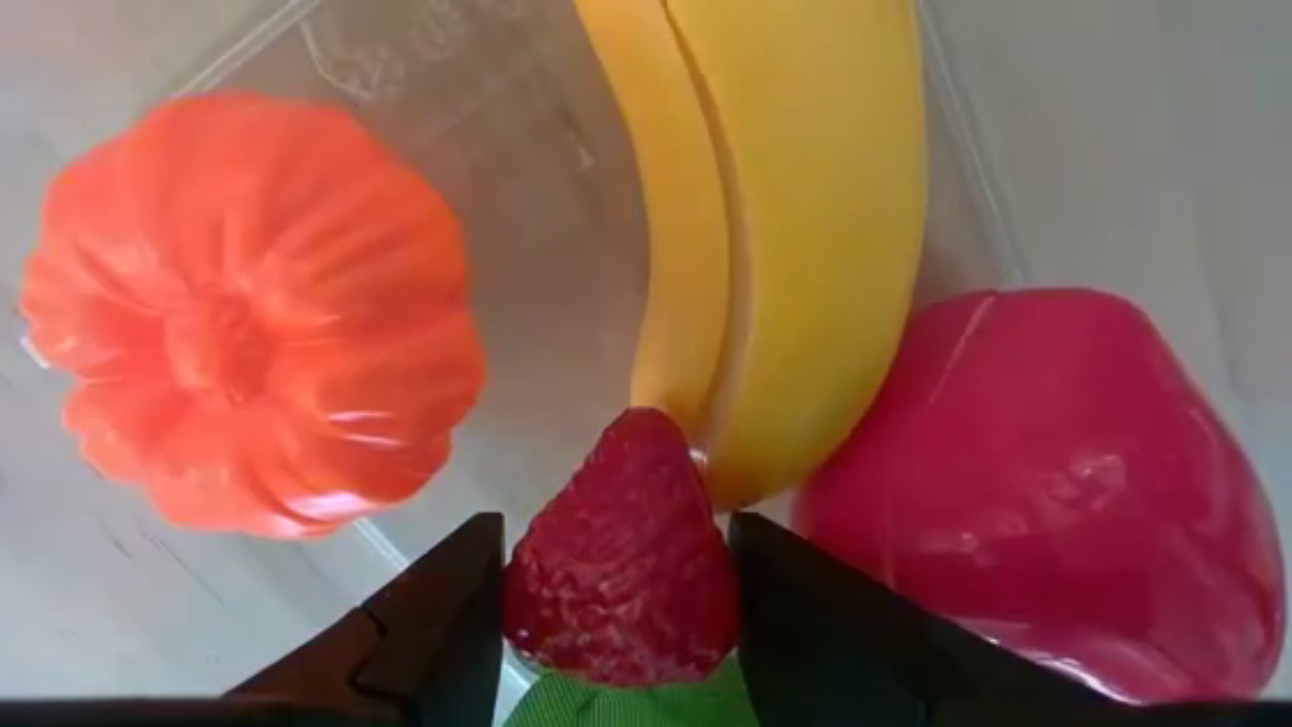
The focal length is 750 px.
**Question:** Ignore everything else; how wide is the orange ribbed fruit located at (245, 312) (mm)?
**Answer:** 48

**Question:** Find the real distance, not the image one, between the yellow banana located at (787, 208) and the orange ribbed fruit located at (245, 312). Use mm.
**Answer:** 56

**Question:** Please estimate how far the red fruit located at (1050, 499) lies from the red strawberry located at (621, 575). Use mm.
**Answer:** 48

